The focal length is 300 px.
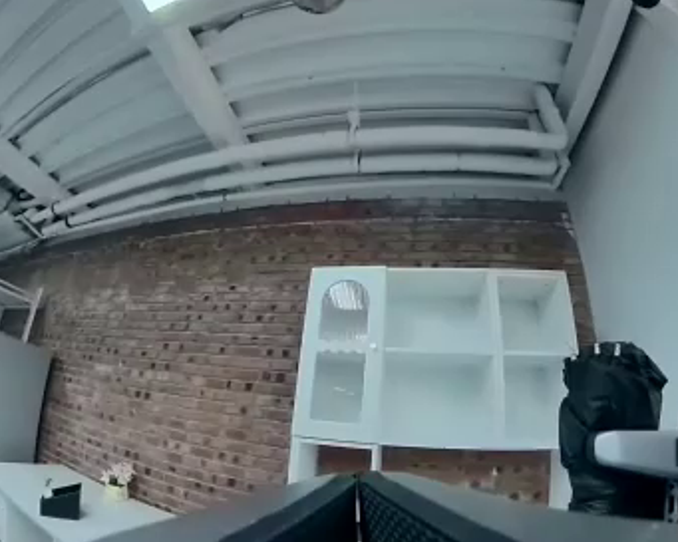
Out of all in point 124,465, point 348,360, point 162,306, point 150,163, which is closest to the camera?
point 348,360

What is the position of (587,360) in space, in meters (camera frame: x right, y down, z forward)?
(0.206, 0.067, 0.196)

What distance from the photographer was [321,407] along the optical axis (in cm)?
94.8

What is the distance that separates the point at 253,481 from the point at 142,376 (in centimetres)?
92.9

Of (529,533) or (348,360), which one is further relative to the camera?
(348,360)

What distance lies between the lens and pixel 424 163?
4.722 ft

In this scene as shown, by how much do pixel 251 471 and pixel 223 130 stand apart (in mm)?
1796

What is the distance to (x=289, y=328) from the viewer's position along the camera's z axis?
146.6cm

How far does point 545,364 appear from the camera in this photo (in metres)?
0.978

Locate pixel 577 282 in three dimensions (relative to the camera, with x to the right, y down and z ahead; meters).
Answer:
(1.216, 0.024, 1.288)

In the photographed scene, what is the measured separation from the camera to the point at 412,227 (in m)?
1.613

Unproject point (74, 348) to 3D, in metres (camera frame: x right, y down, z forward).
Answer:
(-1.949, 0.497, 1.741)

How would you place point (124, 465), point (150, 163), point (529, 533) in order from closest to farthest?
point (529, 533) → point (124, 465) → point (150, 163)

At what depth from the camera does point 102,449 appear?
1338 millimetres

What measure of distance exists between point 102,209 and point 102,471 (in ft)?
5.936

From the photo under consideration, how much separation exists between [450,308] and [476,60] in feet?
4.092

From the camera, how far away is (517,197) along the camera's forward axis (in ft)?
5.215

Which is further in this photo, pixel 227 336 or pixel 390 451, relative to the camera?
pixel 227 336

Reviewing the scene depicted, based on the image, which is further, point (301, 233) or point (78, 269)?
point (78, 269)

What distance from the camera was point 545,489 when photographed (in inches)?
34.65

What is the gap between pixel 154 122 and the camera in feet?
5.815

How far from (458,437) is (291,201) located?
5.164 ft

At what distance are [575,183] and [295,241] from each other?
1637 millimetres
